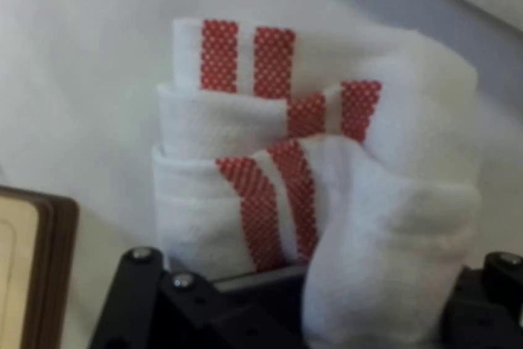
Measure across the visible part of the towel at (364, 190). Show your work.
Real size ≈ 8.6 cm
Endpoints: (154, 176), (480, 198)
Size in pixels = sqrt((480 - 154)^2 + (198 - 176)^2) = 327 px
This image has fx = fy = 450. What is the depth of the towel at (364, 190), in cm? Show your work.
Depth = focal length * real size / size in pixels = 450 * 8.6 / 327 = 11.8 cm
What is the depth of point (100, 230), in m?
0.17
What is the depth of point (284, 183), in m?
0.13
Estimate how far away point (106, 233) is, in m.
0.17
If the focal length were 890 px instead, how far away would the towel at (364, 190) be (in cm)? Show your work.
Depth = focal length * real size / size in pixels = 890 * 8.6 / 327 = 23.4 cm
